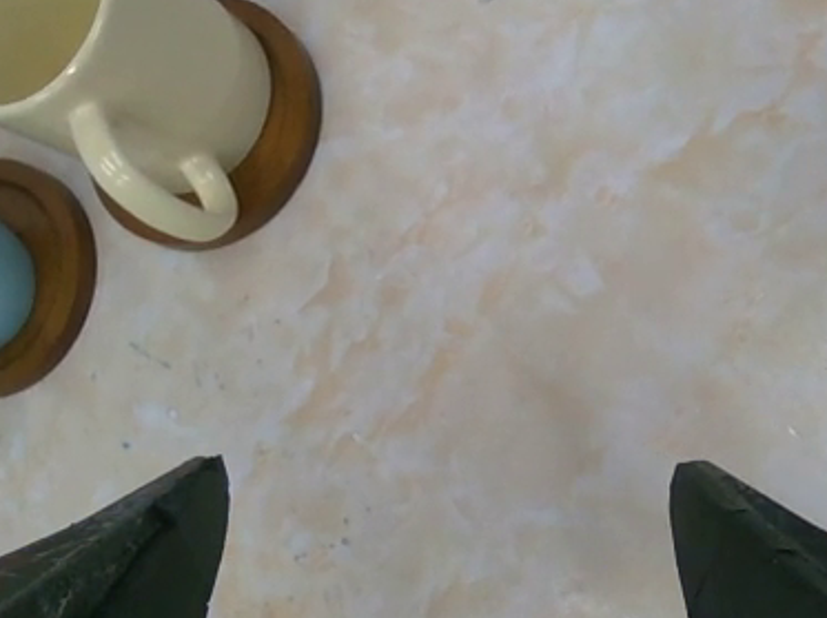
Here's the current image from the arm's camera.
| the yellow cup seen at (x=63, y=32) camera distance (inches) | 12.4 |
| sideways offset of the dark brown coaster seen at (x=34, y=207) from fingertips (inches) | left by 7.4 |
| left or right from the jaws to the yellow cup seen at (x=63, y=32) | left |
| remaining TCP advance to the dark brown coaster seen at (x=34, y=207) (inches) | 8.6 |
